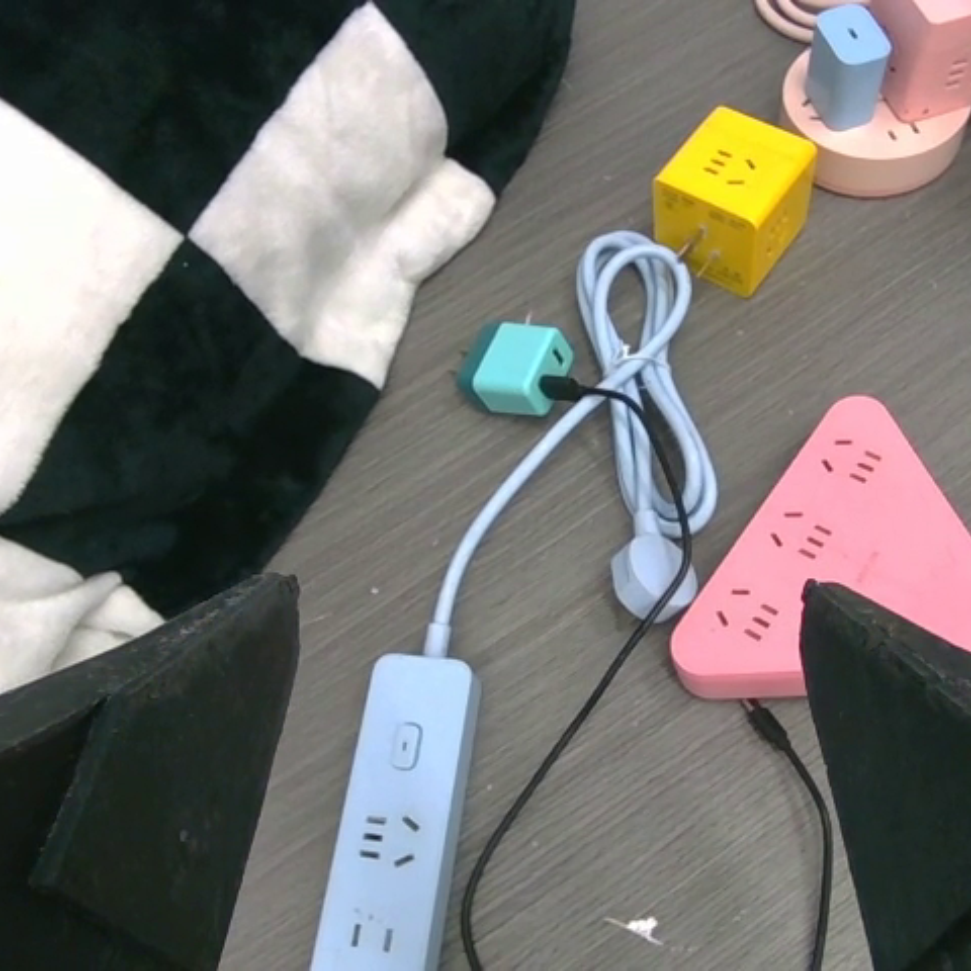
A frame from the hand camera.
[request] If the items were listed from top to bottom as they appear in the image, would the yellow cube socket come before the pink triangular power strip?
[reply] Yes
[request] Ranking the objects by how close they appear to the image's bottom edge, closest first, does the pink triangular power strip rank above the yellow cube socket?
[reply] Yes
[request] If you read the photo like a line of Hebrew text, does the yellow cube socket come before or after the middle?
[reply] Before
